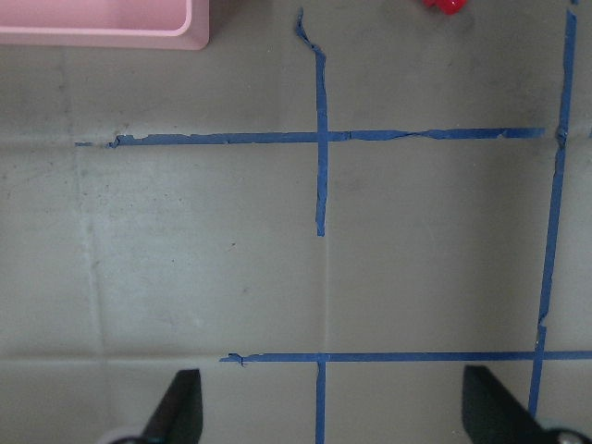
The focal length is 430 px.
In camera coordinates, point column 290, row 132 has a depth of 429 millimeters.
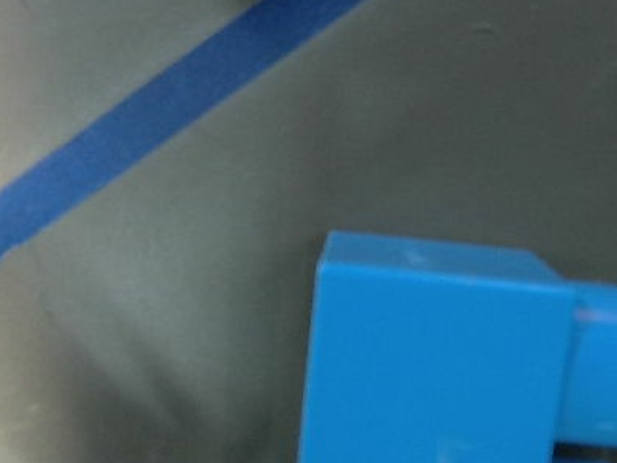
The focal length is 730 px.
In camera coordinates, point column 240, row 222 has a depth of 139 millimeters.
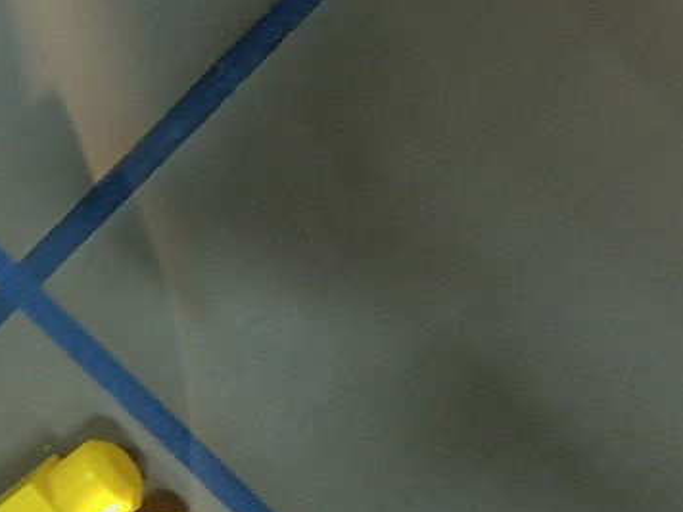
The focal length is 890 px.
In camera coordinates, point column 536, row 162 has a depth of 278 millimeters.
